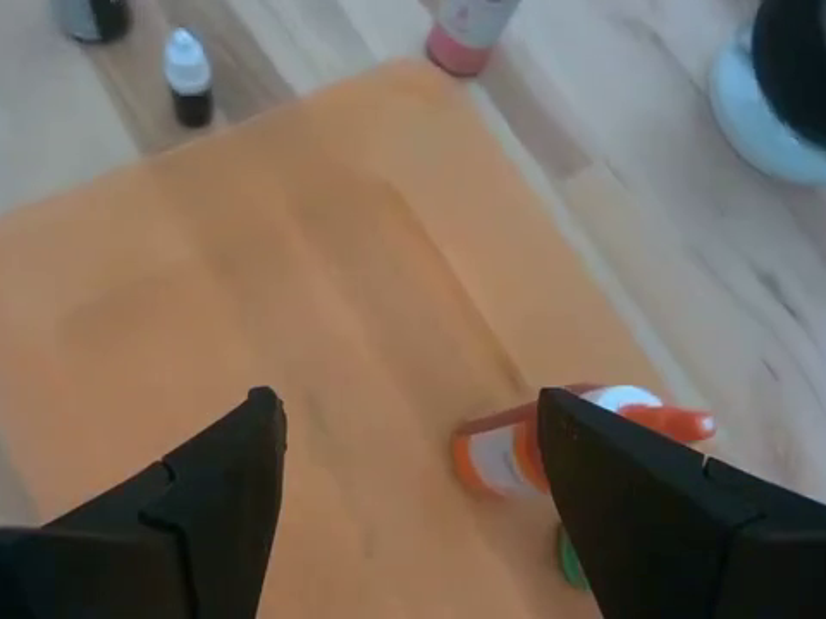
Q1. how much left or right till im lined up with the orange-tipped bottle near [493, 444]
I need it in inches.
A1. Right: 1.5 inches

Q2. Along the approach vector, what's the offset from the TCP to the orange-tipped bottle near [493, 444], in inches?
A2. Approximately 3.0 inches

